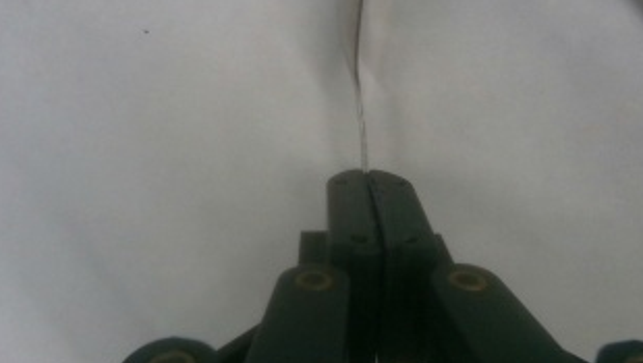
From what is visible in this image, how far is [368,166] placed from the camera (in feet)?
0.39

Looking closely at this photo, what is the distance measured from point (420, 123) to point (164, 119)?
0.07 meters

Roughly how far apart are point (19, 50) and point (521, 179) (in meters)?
0.14

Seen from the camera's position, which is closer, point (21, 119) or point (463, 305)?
point (463, 305)

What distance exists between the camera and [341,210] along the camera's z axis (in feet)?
0.28

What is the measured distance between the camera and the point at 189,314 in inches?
4.87

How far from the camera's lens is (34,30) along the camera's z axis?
0.13 m

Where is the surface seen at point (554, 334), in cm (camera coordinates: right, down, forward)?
(6.1, 4.0, 11.7)

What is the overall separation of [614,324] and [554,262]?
0.02 m

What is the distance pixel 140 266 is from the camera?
0.12m

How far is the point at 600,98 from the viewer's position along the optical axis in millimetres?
114

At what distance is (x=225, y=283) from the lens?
0.12m

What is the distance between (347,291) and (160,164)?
0.08 meters

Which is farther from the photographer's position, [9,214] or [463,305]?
[9,214]

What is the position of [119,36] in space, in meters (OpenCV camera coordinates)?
(-0.056, -0.040, 0.124)

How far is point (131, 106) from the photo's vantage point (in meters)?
0.12

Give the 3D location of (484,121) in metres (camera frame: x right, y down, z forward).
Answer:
(0.042, -0.016, 0.117)

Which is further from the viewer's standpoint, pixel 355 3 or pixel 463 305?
pixel 355 3

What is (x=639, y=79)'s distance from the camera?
0.11 metres

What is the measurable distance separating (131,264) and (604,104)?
0.434ft

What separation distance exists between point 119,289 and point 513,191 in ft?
0.36
